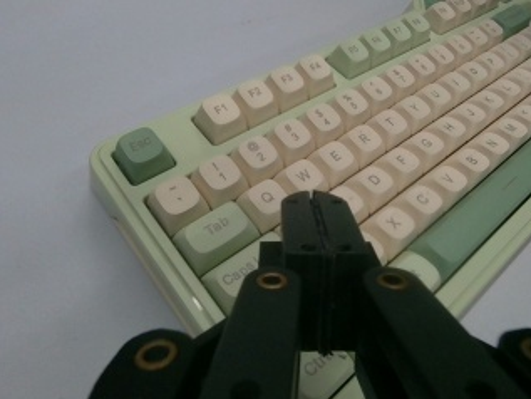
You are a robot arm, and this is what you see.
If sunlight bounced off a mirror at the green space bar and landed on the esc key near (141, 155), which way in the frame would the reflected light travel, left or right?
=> left
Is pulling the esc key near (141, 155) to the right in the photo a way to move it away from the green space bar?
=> no
